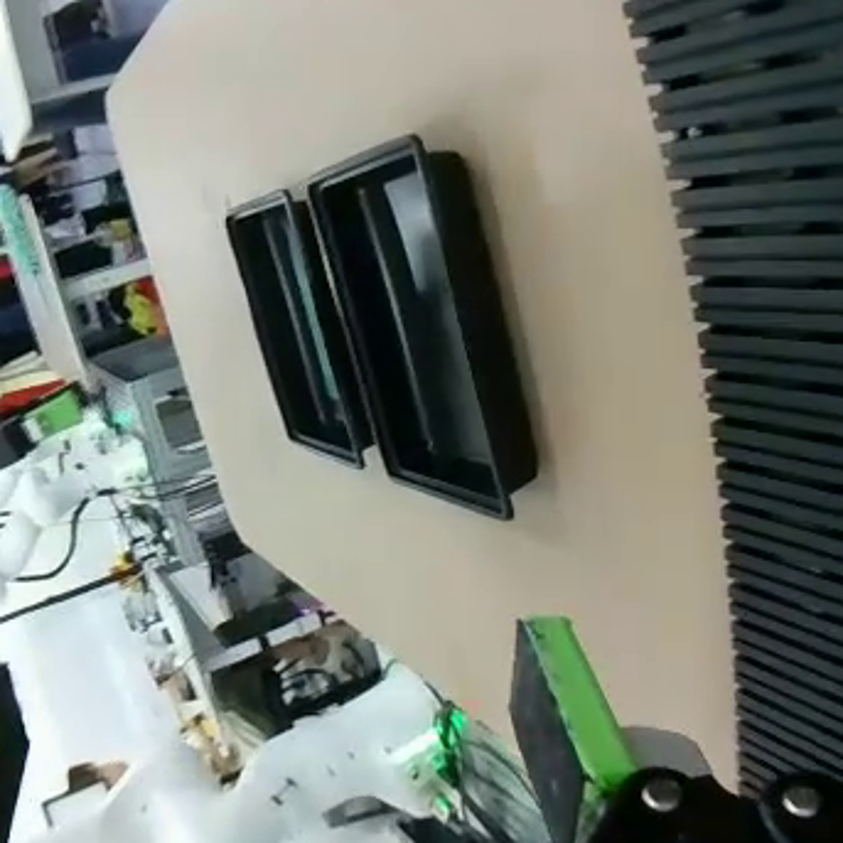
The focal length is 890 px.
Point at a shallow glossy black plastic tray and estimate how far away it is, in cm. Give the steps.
Location: (394, 210)
Edge pixels: (377, 148), (477, 510)
Apparent size = √((477 - 377)² + (510 - 148)²) = 376 px
Real size ≈ 19.4 cm
Depth = focal length · real size / apparent size = 890 · 19.4 / 376 = 45.9 cm
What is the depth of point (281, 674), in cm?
309.9
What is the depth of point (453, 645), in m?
0.62
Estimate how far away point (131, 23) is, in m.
3.52
